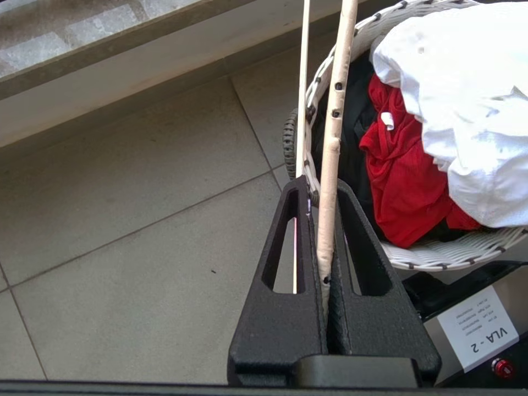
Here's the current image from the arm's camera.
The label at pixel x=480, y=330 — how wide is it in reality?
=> 9.8 centimeters
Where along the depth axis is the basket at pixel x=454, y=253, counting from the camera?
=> 49.0 centimeters
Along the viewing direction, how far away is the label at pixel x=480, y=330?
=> 53.6 centimeters
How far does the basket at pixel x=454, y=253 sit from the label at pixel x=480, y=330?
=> 14.6 centimeters
